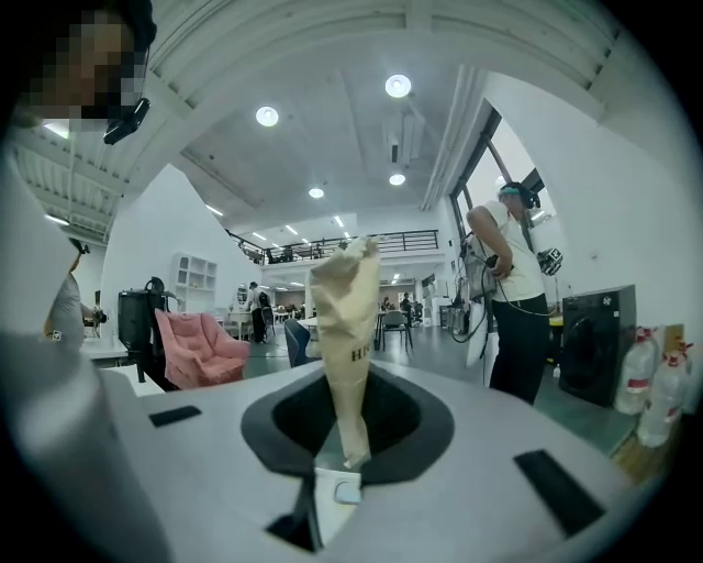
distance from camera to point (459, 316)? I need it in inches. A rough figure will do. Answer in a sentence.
Along the camera's viewing axis, point (459, 316) is 148 in out.
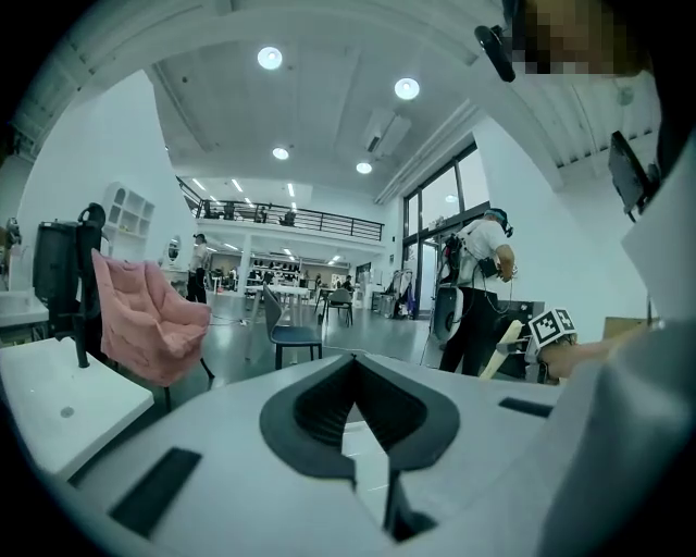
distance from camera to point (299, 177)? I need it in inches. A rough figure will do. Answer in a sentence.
Along the camera's viewing axis, point (299, 177) is 241 in out.
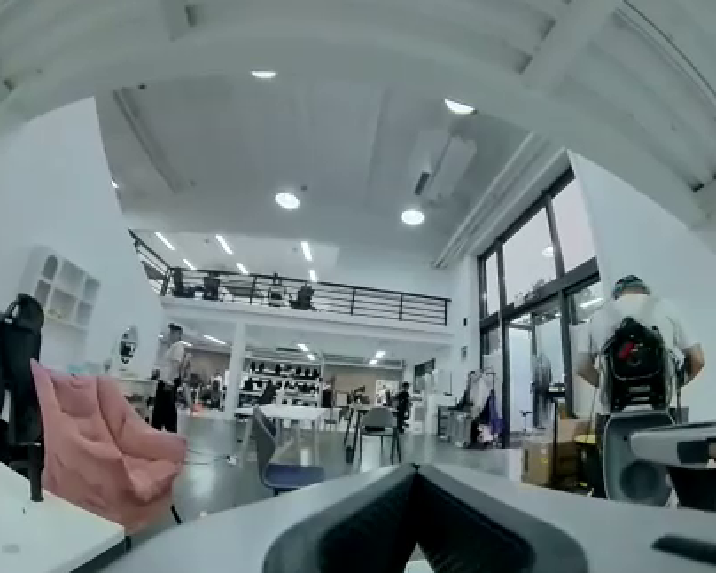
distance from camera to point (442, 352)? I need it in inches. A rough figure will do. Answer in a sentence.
Along the camera's viewing axis, point (442, 352) is 266 in out.
